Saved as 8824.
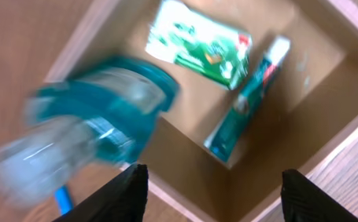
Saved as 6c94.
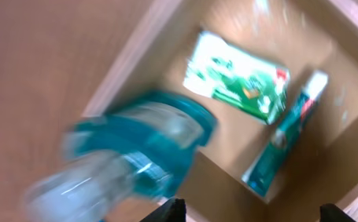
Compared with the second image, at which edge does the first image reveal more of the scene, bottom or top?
Bottom
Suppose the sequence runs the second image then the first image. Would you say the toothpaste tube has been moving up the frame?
Yes
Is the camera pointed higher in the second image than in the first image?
Yes
